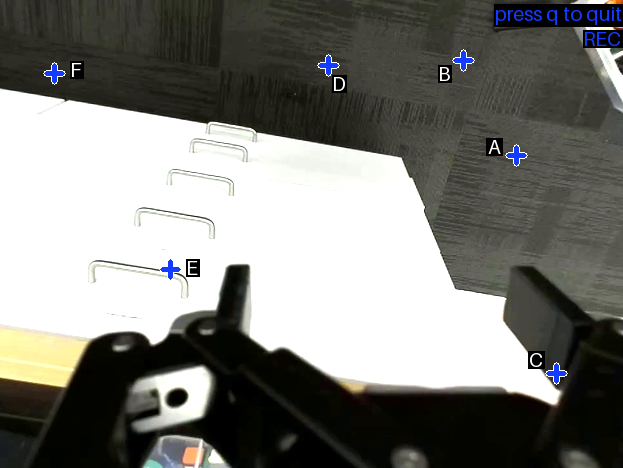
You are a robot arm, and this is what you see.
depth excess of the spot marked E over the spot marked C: 42.6cm
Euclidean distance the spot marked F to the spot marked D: 66.9cm
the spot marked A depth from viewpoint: 121.4cm
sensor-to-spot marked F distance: 114.2cm
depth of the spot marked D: 112.1cm
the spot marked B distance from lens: 111.0cm
